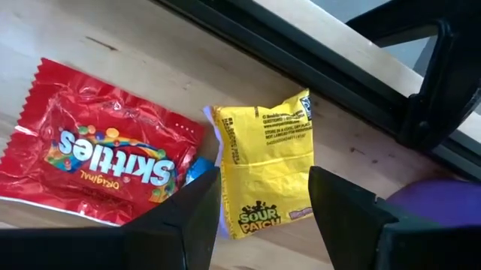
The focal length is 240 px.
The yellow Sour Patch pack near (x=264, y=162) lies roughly 1.8 centimetres from the fingertips.
